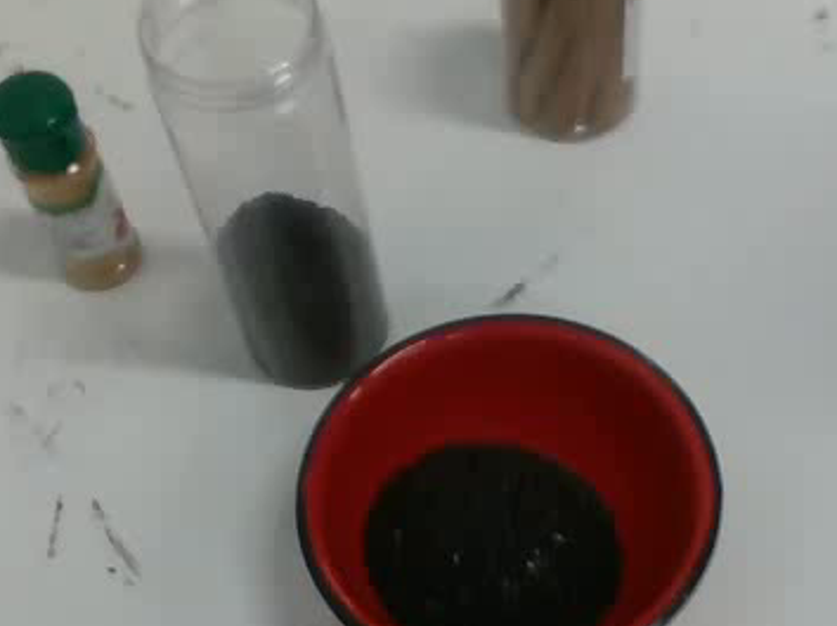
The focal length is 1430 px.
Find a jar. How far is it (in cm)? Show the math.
Pixel: (237, 53)
Edge pixels: (191, 193), (350, 148)
Span in the image = sqrt((350 - 191)^2 + (193 - 148)^2) = 165 px
True span: about 6.0 cm
Depth = focal length * true span / span in the image = 1430 * 6.0 / 165 = 52.0 cm
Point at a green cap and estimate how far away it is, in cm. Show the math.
Pixel: (31, 107)
Edge pixels: (6, 144), (73, 99)
Span in the image = sqrt((73 - 6)^2 + (144 - 99)^2) = 81 px
True span: about 3.2 cm
Depth = focal length * true span / span in the image = 1430 * 3.2 / 81 = 56.5 cm
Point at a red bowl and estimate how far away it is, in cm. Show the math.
Pixel: (552, 386)
Edge pixels: (299, 501), (719, 501)
Span in the image = 719 - 299 = 420 px
True span: about 15.1 cm
Depth = focal length * true span / span in the image = 1430 * 15.1 / 420 = 51.4 cm
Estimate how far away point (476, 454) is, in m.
0.573
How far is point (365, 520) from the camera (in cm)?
55.5
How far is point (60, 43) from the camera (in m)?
0.733
